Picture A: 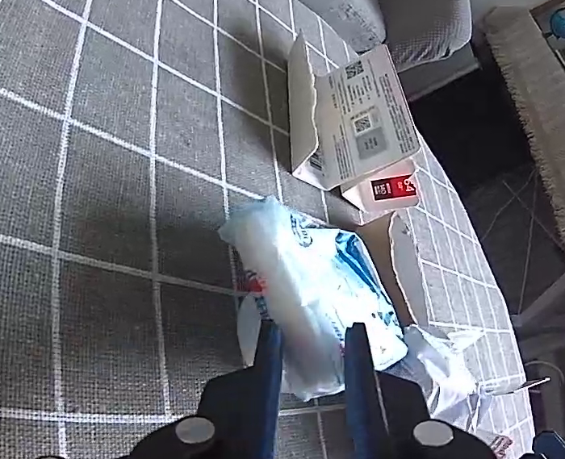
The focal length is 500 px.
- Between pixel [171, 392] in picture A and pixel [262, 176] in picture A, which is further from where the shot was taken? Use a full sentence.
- Of pixel [262, 176] in picture A and pixel [171, 392] in picture A, the camera is farther from pixel [262, 176] in picture A.
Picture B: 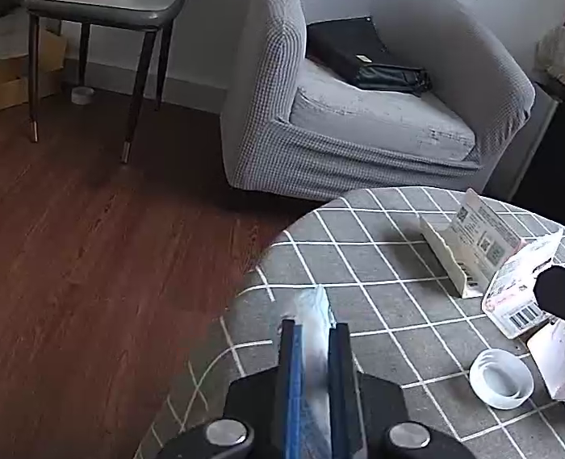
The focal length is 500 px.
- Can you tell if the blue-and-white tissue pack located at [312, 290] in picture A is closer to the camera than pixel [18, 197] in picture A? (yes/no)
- No
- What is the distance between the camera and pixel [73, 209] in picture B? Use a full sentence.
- Seen from the camera, pixel [73, 209] in picture B lies at a depth of 44.4 inches.
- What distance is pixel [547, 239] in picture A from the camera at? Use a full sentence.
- The camera depth at pixel [547, 239] in picture A is 56.7 inches.
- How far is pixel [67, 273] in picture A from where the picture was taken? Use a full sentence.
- Measured from the camera, pixel [67, 273] in picture A is 4.6 inches away.
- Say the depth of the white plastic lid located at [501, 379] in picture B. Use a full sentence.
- The camera sees the white plastic lid located at [501, 379] in picture B at a depth of 10.7 inches.
